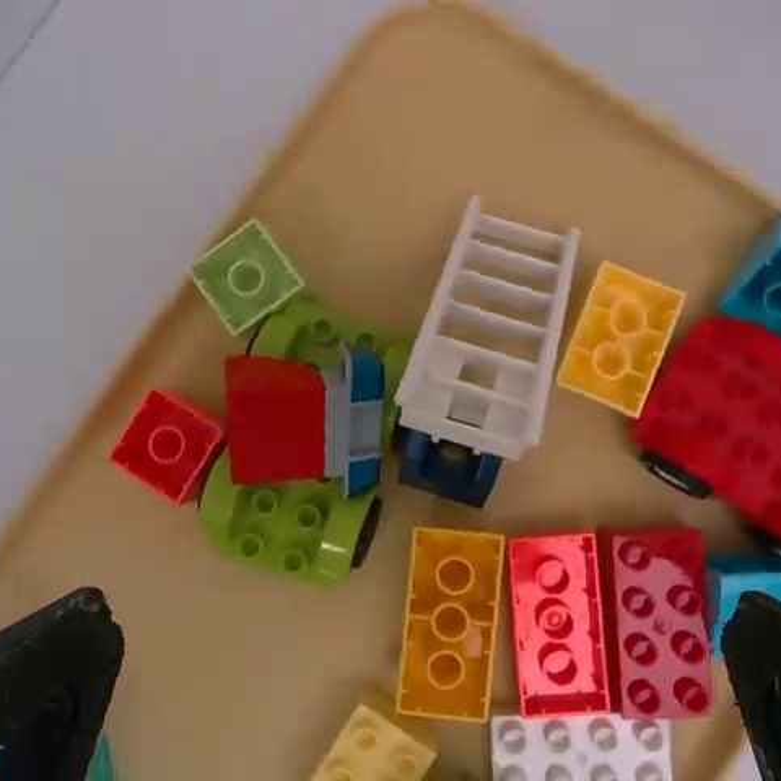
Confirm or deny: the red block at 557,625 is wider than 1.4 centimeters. yes
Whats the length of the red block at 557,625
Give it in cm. 6.5 centimeters
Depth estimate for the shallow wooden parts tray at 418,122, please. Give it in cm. 25.6 centimeters
